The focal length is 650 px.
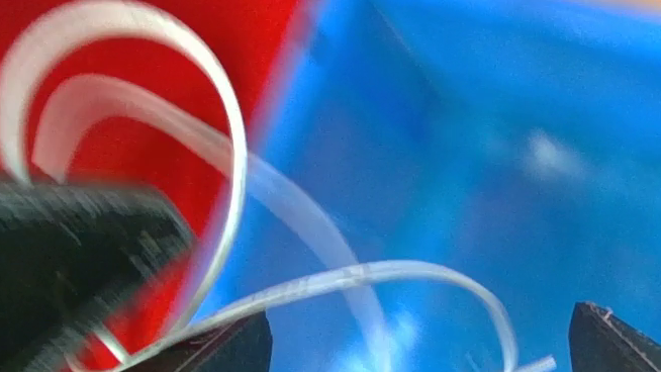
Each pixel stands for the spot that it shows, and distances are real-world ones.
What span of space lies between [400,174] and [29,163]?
0.150 m

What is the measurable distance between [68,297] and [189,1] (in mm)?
146

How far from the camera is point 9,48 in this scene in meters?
0.200

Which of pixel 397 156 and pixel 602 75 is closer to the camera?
pixel 602 75

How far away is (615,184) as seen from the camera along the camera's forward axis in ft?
0.875

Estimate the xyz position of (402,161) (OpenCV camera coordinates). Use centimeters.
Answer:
(3.4, -1.1, 30.0)

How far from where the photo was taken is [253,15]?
0.794 ft

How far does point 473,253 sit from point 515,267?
0.80 inches

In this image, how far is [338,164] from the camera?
0.832 ft

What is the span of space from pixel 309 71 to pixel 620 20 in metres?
0.098

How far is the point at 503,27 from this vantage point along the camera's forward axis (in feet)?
0.690

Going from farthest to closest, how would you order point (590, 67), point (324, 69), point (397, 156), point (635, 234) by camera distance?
point (397, 156) > point (635, 234) > point (324, 69) > point (590, 67)

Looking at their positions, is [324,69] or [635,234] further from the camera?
[635,234]

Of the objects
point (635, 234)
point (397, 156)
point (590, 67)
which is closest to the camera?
point (590, 67)

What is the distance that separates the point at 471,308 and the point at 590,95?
10.6cm

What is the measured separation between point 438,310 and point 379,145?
3.10 inches

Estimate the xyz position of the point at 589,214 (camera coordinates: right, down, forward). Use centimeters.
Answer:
(11.2, 1.2, 26.9)

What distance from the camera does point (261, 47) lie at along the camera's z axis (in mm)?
252

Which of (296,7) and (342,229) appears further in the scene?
(342,229)

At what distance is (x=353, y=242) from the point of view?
0.925 ft

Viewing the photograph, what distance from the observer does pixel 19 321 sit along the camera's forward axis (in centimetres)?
10.4

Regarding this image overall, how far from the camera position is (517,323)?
0.888 feet

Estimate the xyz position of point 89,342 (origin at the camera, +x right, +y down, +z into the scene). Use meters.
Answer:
(-0.039, 0.026, 0.111)
